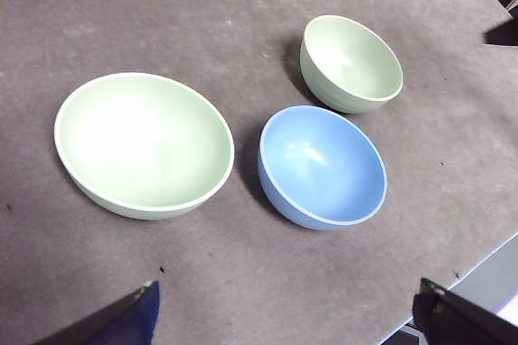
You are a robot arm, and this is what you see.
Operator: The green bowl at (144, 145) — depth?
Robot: 15.0 inches
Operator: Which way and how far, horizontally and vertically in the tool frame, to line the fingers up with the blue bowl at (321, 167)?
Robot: 1.4 inches to the right, 1.6 inches down
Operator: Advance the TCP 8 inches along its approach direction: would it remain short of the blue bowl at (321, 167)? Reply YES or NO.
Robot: YES
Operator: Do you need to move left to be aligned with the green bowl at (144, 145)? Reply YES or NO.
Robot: YES
